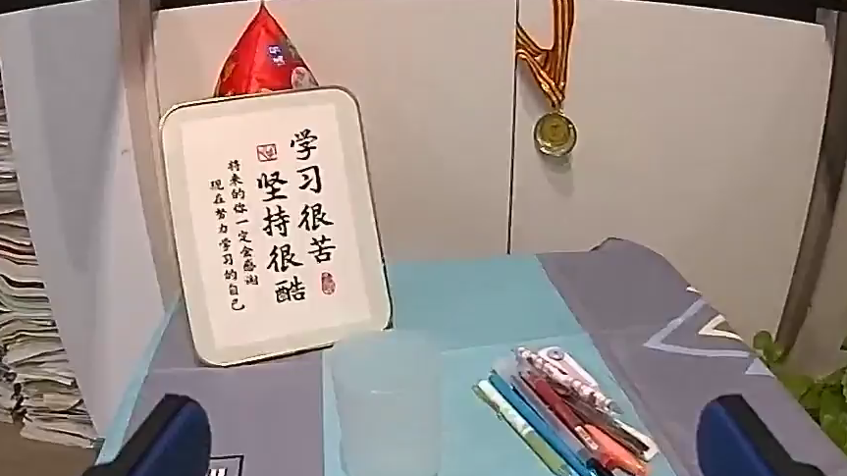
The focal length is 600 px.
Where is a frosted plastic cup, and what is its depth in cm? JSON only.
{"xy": [374, 450], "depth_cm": 36.7}
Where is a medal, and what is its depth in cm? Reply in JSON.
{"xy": [555, 132], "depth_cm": 82.8}
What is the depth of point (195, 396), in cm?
46.2
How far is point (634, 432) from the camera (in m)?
0.428
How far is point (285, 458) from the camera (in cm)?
40.9
